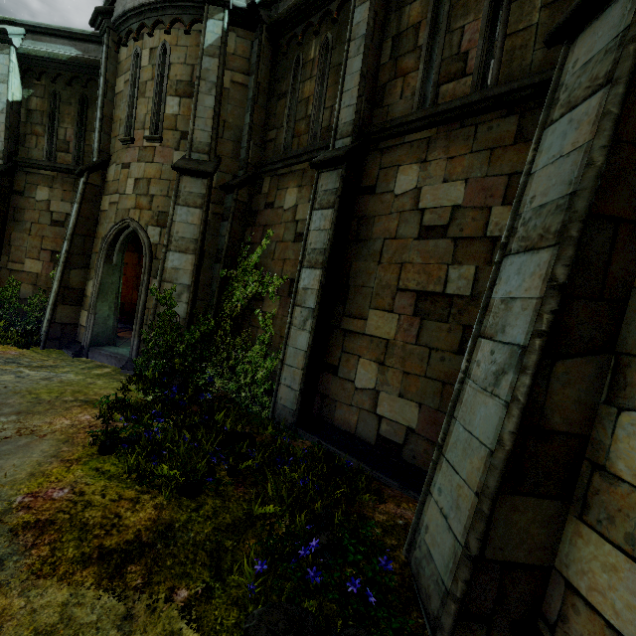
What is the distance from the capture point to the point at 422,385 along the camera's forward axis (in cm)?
484

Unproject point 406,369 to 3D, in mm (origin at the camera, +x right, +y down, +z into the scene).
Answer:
(1412, 812, 5047)

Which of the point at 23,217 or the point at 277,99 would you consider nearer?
the point at 277,99

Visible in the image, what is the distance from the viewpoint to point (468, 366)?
3.08 metres

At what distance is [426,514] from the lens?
3107 mm

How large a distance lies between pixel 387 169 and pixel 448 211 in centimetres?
159

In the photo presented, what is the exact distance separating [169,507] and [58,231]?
11.9 meters

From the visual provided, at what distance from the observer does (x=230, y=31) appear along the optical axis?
8367mm

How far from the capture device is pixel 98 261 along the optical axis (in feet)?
30.1

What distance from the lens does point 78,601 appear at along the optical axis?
2.39 m

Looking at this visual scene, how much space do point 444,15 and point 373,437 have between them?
281 inches

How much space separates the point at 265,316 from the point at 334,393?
103 inches

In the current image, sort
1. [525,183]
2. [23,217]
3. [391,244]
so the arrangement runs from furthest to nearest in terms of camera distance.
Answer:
1. [23,217]
2. [391,244]
3. [525,183]

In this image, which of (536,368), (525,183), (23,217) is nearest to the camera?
(536,368)

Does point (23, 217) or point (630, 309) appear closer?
point (630, 309)

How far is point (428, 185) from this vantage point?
5.25m

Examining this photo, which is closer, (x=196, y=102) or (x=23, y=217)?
(x=196, y=102)

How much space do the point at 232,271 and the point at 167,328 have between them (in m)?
2.12

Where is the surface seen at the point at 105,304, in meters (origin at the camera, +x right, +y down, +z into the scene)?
(-6.26, -0.40, 9.38)

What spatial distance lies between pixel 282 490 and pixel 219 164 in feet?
26.1

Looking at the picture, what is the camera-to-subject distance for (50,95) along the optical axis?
11070 mm

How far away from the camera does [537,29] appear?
4.43 m

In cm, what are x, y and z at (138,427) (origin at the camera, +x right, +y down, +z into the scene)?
(-276, 169, 489)
